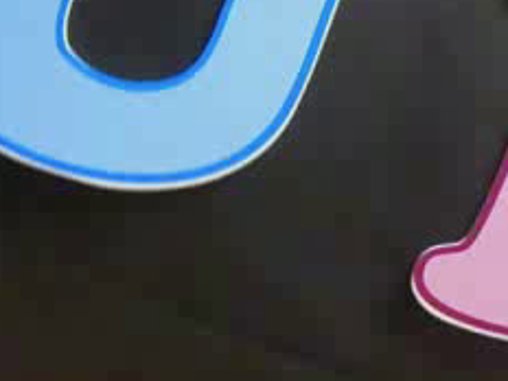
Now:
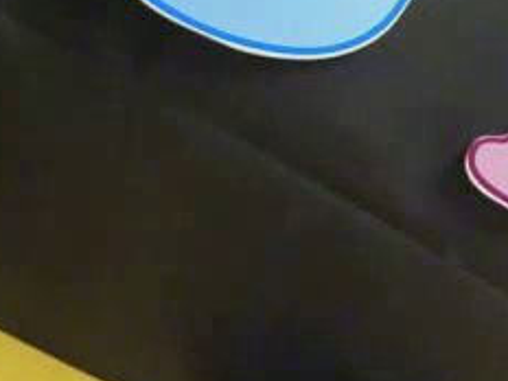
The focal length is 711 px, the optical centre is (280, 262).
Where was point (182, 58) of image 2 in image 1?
[50, 202]
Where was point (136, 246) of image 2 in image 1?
out of view
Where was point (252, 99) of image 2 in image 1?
[139, 241]
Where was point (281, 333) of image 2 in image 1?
out of view
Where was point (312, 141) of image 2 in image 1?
[215, 277]
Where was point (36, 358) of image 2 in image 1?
out of view
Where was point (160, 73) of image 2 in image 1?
[28, 218]
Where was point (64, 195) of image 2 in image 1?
out of view
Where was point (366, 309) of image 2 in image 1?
out of view
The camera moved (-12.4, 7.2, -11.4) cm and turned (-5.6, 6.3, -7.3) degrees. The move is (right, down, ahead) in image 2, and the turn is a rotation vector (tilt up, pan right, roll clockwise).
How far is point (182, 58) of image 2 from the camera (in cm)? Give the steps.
In image 1: (50, 202)
Lens distortion: too large to triangulate
Depth ≈ 57.2 cm
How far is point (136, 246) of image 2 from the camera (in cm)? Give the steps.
In image 1: out of view, so can't triangulate
Depth ≈ 61.5 cm
